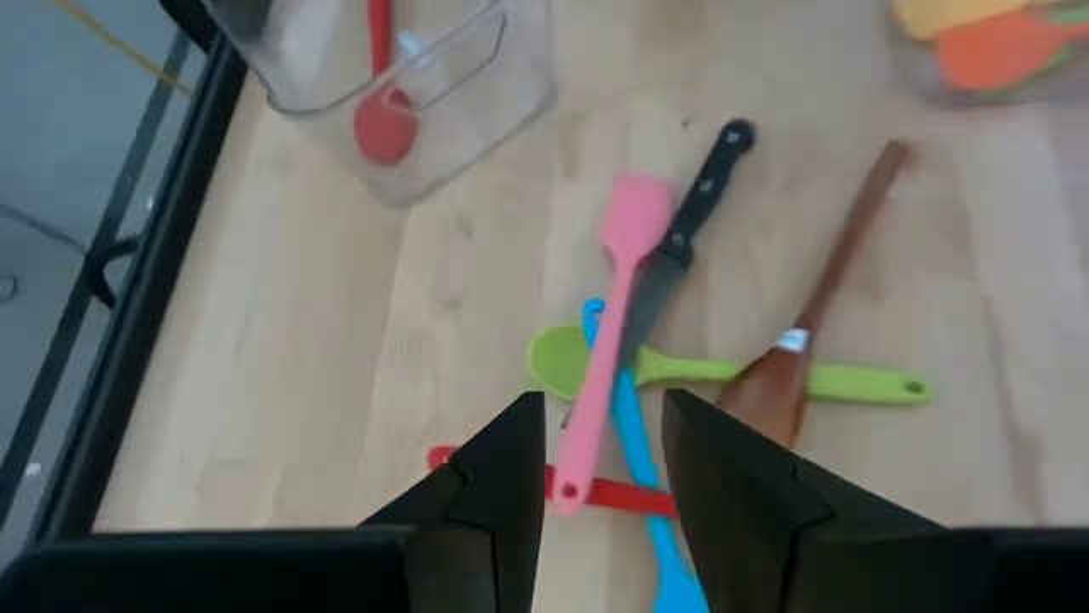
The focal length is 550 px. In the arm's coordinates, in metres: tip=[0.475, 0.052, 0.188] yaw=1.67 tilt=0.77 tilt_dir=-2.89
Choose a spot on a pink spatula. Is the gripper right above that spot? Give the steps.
Pink spatula: pixel (616, 298)
Where the gripper would land: (622, 492)
Gap right in the picture ≈ 0.003 m
Gap up in the picture ≈ 0.096 m
Picture right, in the arm's axes = (cos(yaw), sin(yaw)) = (cos(1.67), sin(1.67)) = (-0.099, 0.995)
Picture up, in the arm's axes = (-sin(yaw), cos(yaw)) = (-0.995, -0.099)
Move = gap right · picture right + gap up · picture up = 0.003 · (-0.099, 0.995) + 0.096 · (-0.995, -0.099) = (-0.096, -0.007) m
Target = tip + move = (0.475, 0.052) + (-0.096, -0.007) = (0.379, 0.045) m
Distance to move = √((-0.096)² + (-0.007)²) = 0.096 m
Lined up (within 0.02 m)? 0.096 ≥ 0.02, so no
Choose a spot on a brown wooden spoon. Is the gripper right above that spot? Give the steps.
Brown wooden spoon: pixel (769, 392)
Where the gripper would land: (622, 492)
Gap right in the picture ≈ 0.073 m
Gap up in the picture ≈ 0.043 m
Picture right, in the arm's axes = (cos(yaw), sin(yaw)) = (cos(1.67), sin(1.67)) = (-0.099, 0.995)
Picture up, in the arm's axes = (-sin(yaw), cos(yaw)) = (-0.995, -0.099)
Move = gap right · picture right + gap up · picture up = 0.073 · (-0.099, 0.995) + 0.043 · (-0.995, -0.099) = (-0.050, 0.068) m
Target = tip + move = (0.475, 0.052) + (-0.050, 0.068) = (0.425, 0.120) m
Distance to move = √((-0.050)² + 0.068²) = 0.084 m
Lined up (within 0.02 m)? 0.084 ≥ 0.02, so no
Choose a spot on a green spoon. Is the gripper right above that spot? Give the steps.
Green spoon: pixel (683, 368)
Where the gripper would land: (622, 492)
Gap right in the picture ≈ 0.034 m
Gap up in the picture ≈ 0.061 m
Picture right, in the arm's axes = (cos(yaw), sin(yaw)) = (cos(1.67), sin(1.67)) = (-0.099, 0.995)
Picture up, in the arm's axes = (-sin(yaw), cos(yaw)) = (-0.995, -0.099)
Move = gap right · picture right + gap up · picture up = 0.034 · (-0.099, 0.995) + 0.061 · (-0.995, -0.099) = (-0.064, 0.028) m
Target = tip + move = (0.475, 0.052) + (-0.064, 0.028) = (0.411, 0.080) m
Distance to move = √((-0.064)² + 0.028²) = 0.070 m
Lined up (within 0.02 m)? 0.070 ≥ 0.02, so no
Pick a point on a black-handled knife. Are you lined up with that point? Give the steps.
Black-handled knife: pixel (698, 194)
Where the gripper would land: (622, 492)
Gap right in the picture ≈ 0.051 m
Gap up in the picture ≈ 0.158 m
Picture right, in the arm's axes = (cos(yaw), sin(yaw)) = (cos(1.67), sin(1.67)) = (-0.099, 0.995)
Picture up, in the arm's axes = (-sin(yaw), cos(yaw)) = (-0.995, -0.099)
Move = gap right · picture right + gap up · picture up = 0.051 · (-0.099, 0.995) + 0.158 · (-0.995, -0.099) = (-0.162, 0.035) m
Target = tip + move = (0.475, 0.052) + (-0.162, 0.035) = (0.313, 0.087) m
Distance to move = √((-0.162)² + 0.035²) = 0.166 m
Lined up (within 0.02 m)? 0.166 ≥ 0.02, so no
